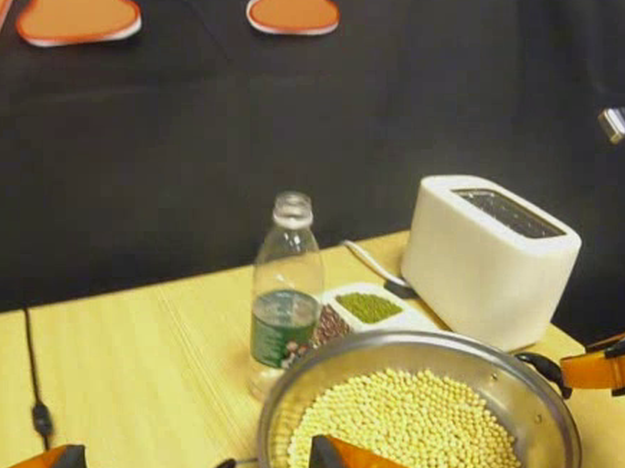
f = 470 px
<question>What's the depth of the pot at x=417, y=429 in this frame, in centimeters? Round it. Return JSON.</question>
<answer>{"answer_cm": 39}</answer>
<question>What's the depth of the table at x=154, y=359 in this frame, in centimeters? Round it. Return JSON.</question>
<answer>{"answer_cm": 48}</answer>
<question>What's the depth of pixel x=94, y=263 in this frame, in centimeters? Round it. Return JSON.</question>
<answer>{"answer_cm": 58}</answer>
<question>What's the depth of pixel x=23, y=55 in this frame, in centimeters? Round it. Return JSON.</question>
<answer>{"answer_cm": 39}</answer>
